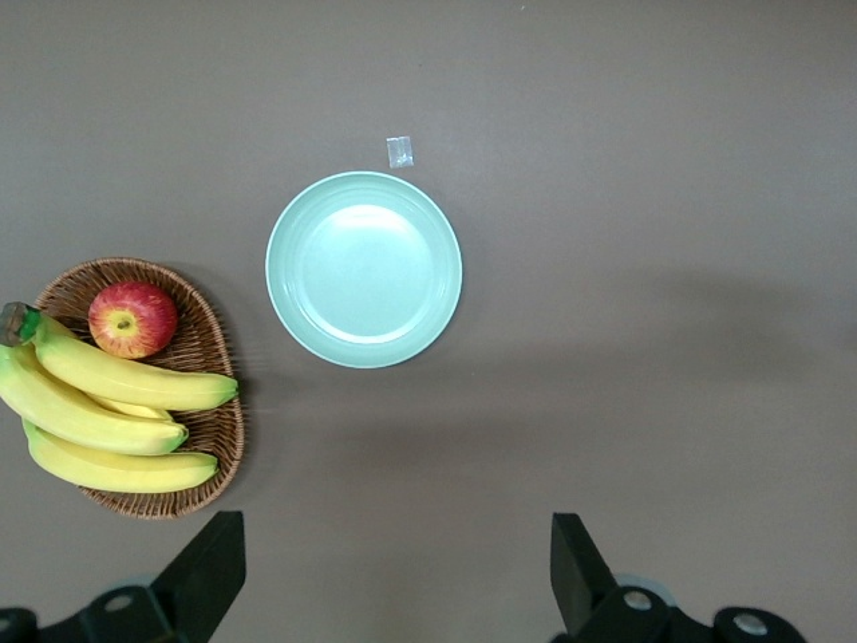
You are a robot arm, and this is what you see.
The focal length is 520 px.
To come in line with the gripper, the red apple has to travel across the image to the right.
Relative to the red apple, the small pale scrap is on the right in the image.
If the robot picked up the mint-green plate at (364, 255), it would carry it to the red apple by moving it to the left in the frame.
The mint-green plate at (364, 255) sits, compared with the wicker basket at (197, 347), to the right in the photo.
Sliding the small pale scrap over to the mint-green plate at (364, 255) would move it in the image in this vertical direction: down.
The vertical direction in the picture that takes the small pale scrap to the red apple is down.
